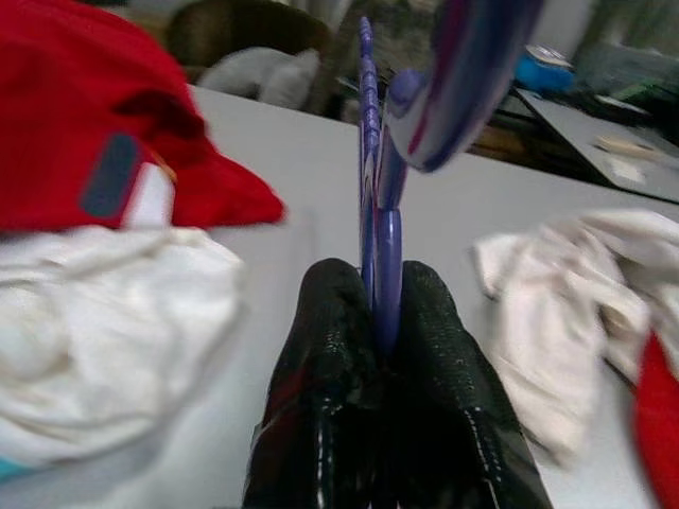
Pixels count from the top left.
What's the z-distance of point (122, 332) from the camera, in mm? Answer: I'd estimate 183 mm.
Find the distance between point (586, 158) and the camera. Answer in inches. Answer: 30.2 in, roughly.
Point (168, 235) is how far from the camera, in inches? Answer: I'd estimate 9.5 in.
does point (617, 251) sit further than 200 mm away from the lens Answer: Yes
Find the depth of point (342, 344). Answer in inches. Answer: I'd say 2.5 in.
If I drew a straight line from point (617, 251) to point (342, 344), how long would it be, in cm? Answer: I'd say 35.5 cm.
